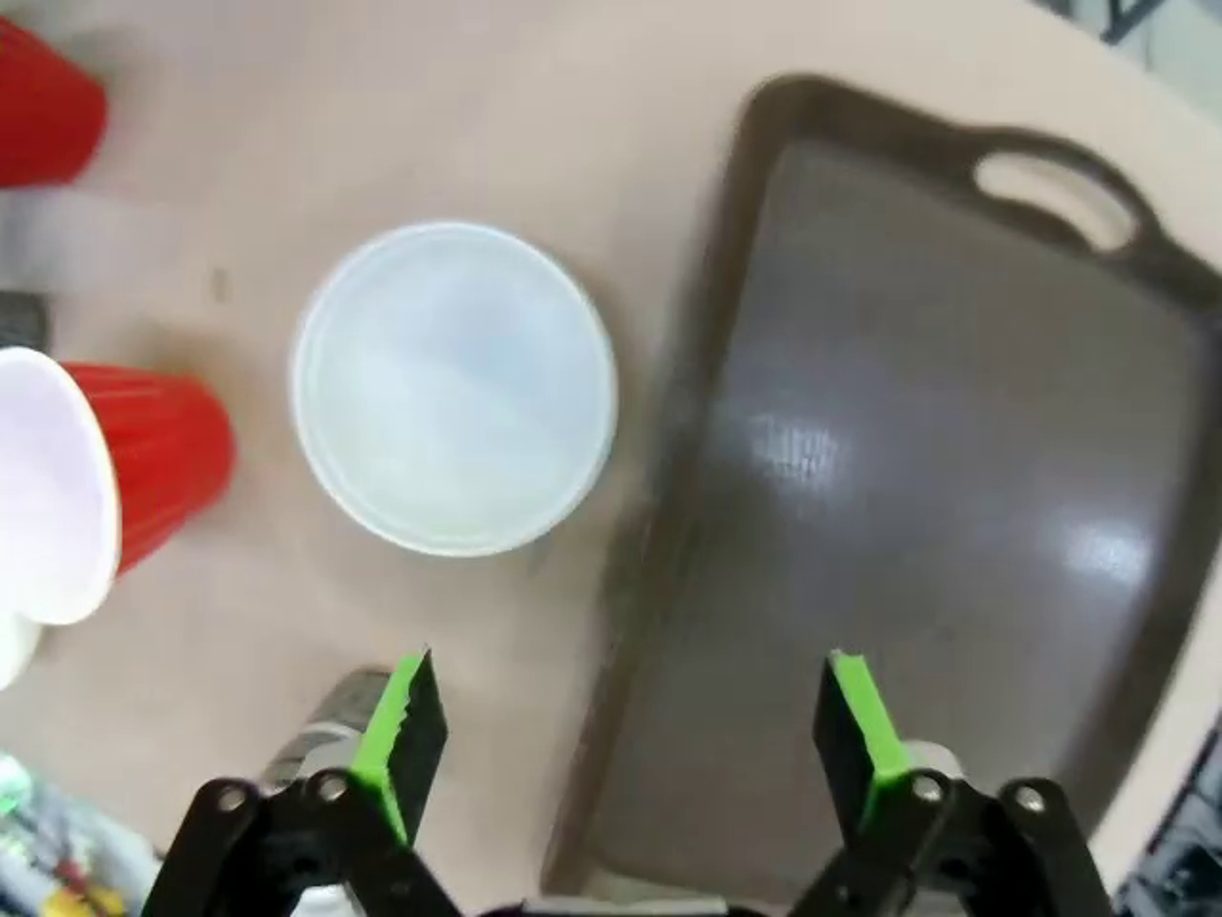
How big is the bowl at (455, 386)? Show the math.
Real size ≈ 12.8 cm
Opposite edges: (453, 222), (453, 556)
Size in the image = 556 - 222 = 334 px
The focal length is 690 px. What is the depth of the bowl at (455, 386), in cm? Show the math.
Depth = focal length * real size / size in the image = 690 * 12.8 / 334 = 26.4 cm
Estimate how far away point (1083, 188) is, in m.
0.246
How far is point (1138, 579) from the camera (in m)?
0.278
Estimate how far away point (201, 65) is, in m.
0.249
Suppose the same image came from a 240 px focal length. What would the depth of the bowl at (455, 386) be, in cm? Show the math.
Depth = focal length * real size / size in the image = 240 * 12.8 / 334 = 9.2 cm
